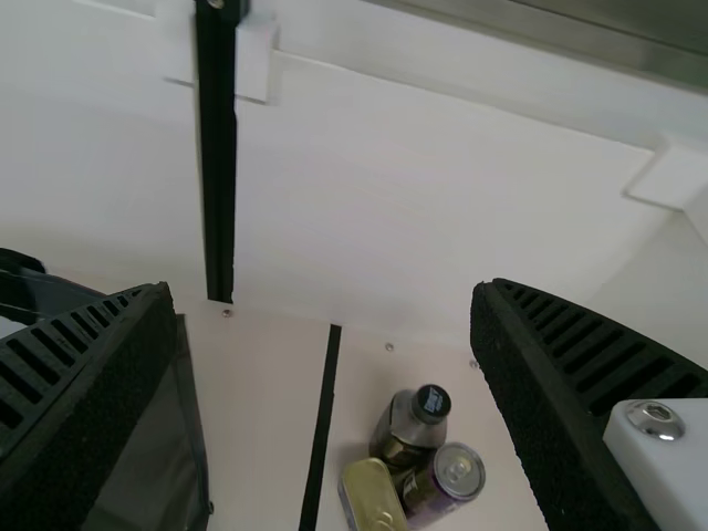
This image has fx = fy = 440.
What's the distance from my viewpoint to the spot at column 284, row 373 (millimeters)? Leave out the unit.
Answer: 620
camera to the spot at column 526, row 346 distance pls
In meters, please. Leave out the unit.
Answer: 0.084
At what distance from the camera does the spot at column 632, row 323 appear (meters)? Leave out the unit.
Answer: 0.506
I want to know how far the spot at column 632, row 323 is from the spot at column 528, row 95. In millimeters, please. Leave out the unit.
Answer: 313
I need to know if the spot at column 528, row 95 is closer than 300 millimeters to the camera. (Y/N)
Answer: N.
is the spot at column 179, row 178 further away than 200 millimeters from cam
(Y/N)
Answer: Y.
